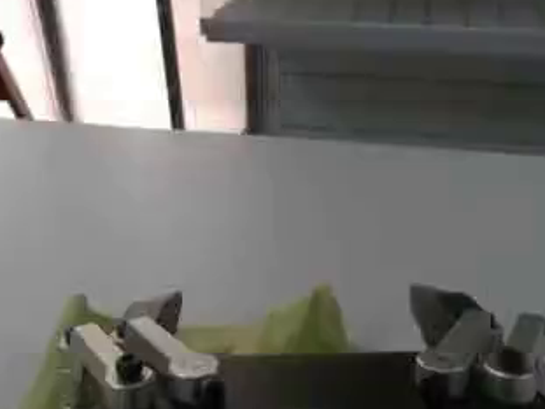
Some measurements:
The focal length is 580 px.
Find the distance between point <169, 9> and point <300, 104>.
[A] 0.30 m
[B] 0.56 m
B

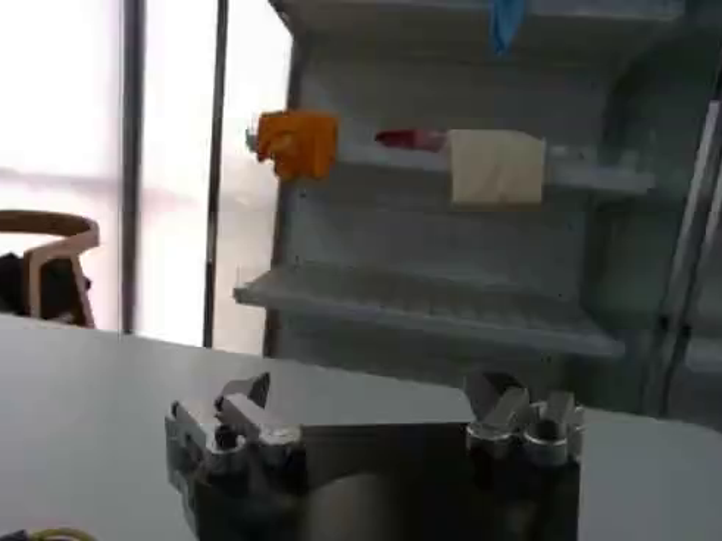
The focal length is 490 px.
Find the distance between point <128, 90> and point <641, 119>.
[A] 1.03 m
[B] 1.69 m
B

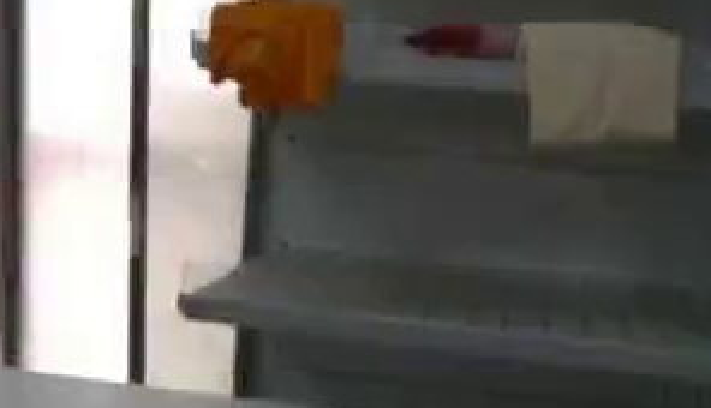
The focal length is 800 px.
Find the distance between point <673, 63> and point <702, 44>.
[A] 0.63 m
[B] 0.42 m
B

